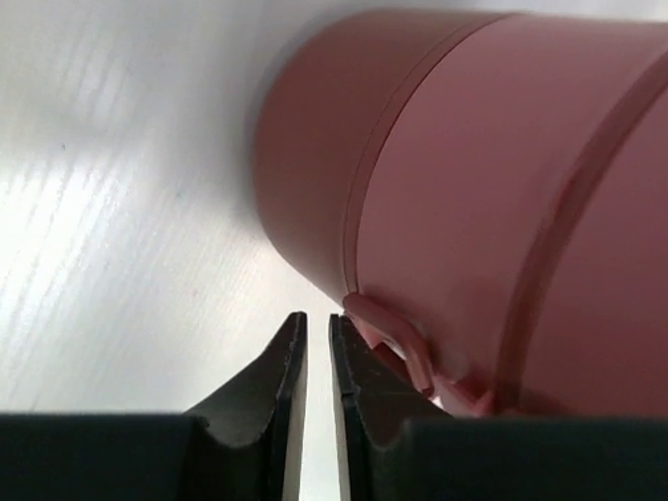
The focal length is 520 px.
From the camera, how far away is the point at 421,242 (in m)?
0.155

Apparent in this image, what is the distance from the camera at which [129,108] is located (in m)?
0.213

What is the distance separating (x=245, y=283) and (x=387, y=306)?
0.127 m

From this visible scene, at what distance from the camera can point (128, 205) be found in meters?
0.228

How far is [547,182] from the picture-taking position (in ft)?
0.426

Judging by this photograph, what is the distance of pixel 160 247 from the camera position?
24.5 centimetres

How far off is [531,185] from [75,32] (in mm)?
172

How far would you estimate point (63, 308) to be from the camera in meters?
0.228

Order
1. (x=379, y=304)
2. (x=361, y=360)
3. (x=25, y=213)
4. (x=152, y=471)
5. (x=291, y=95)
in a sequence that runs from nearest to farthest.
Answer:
(x=152, y=471)
(x=361, y=360)
(x=379, y=304)
(x=25, y=213)
(x=291, y=95)

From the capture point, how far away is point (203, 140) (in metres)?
0.237

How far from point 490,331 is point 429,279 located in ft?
0.081

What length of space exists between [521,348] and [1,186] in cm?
19.4

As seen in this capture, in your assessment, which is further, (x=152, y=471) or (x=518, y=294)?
(x=518, y=294)

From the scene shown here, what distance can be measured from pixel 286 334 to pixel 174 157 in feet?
0.445

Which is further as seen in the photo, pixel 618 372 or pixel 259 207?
pixel 259 207

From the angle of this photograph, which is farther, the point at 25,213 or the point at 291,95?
the point at 291,95

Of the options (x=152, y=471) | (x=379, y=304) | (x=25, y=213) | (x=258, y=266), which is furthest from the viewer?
(x=258, y=266)

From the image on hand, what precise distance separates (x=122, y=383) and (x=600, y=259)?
23.0cm

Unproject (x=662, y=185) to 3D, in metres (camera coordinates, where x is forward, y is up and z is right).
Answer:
(0.115, 0.015, 0.073)

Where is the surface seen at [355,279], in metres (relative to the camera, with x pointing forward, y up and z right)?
(0.185, -0.010, 0.008)

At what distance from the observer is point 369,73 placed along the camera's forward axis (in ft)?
0.648

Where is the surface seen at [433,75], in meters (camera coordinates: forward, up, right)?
(0.174, 0.059, 0.033)

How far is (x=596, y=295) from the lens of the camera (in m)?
0.122
